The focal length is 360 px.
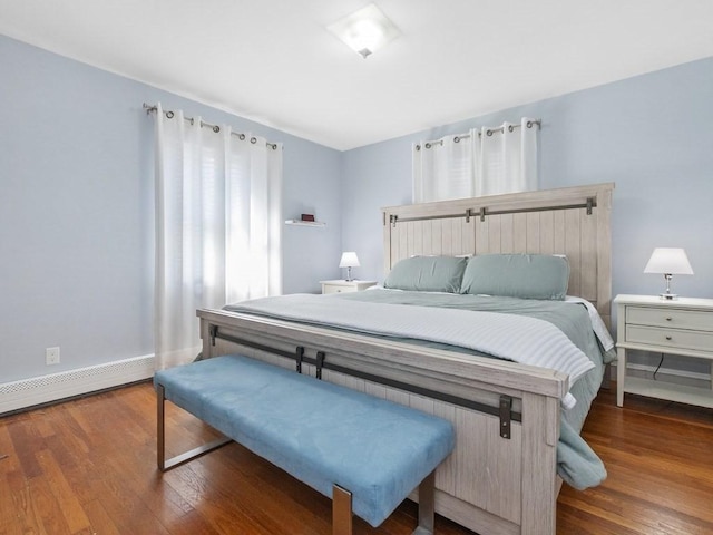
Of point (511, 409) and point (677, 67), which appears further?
point (677, 67)

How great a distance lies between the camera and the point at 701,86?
254 centimetres

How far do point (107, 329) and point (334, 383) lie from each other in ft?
6.98

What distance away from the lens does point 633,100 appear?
277cm

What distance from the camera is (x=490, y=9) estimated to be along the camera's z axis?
6.65 feet

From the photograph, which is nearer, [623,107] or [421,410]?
[421,410]

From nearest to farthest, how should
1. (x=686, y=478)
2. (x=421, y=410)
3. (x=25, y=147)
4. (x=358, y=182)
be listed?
(x=421, y=410)
(x=686, y=478)
(x=25, y=147)
(x=358, y=182)

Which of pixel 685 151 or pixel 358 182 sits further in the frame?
pixel 358 182

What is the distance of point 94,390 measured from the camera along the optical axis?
2648 mm

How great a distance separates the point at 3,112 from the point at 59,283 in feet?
3.76

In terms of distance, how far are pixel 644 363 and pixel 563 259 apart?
1.07m

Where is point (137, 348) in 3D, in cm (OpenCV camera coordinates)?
(-178, 66, 289)

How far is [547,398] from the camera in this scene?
1.05 metres

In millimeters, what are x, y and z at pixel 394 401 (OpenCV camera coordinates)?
(153, 533, 1411)

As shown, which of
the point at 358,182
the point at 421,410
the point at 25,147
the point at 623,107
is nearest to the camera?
the point at 421,410

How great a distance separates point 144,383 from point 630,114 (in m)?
4.40

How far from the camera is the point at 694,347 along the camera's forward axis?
215 centimetres

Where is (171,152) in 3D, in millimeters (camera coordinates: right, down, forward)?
(-1549, -963, 2969)

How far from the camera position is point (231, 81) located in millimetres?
2887

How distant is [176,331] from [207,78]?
208cm

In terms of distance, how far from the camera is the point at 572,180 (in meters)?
3.04

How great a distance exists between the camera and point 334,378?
1641 mm

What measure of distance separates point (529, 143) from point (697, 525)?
2756mm
